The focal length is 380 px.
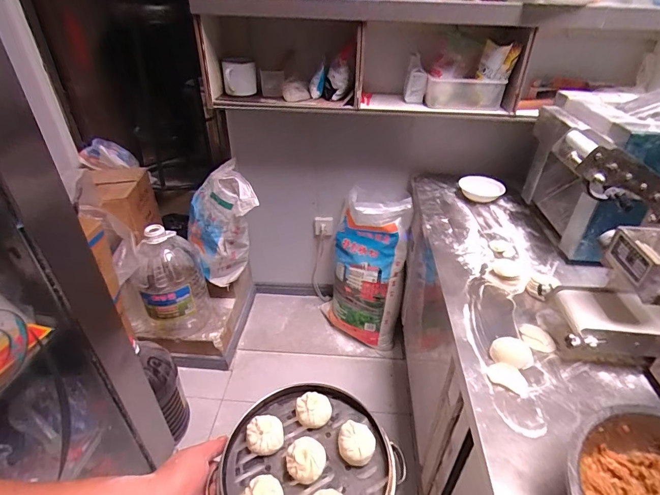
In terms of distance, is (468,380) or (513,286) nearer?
(468,380)

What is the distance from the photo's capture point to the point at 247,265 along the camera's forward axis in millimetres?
1780

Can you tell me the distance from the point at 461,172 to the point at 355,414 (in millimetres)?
1360

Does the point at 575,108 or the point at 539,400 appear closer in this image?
the point at 539,400

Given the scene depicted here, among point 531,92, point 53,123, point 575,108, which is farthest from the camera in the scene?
point 53,123

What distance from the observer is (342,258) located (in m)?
1.813

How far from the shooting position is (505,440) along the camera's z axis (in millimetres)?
685

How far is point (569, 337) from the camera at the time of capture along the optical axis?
2.505 ft

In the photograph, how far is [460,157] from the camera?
5.111 ft

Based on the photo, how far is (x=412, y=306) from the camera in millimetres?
1728

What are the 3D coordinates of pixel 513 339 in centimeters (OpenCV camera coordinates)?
(42.4, 21.2, 87.0)

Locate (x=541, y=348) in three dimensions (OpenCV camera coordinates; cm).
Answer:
(48.8, 23.4, 86.8)

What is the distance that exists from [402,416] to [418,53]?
4.747ft

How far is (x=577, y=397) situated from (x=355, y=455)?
1.969 ft

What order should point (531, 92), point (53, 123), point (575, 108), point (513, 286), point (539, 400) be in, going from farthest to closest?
point (53, 123), point (531, 92), point (575, 108), point (513, 286), point (539, 400)

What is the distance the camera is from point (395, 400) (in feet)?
5.516

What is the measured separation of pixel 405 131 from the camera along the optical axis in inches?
55.96

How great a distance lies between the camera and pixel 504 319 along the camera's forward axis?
948 millimetres

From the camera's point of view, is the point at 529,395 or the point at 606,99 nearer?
the point at 529,395

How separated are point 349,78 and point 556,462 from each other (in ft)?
4.037

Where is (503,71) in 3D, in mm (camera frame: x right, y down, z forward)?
(568, -578, 1234)

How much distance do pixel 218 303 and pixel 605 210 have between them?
5.133ft

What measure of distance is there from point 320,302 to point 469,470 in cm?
141.2
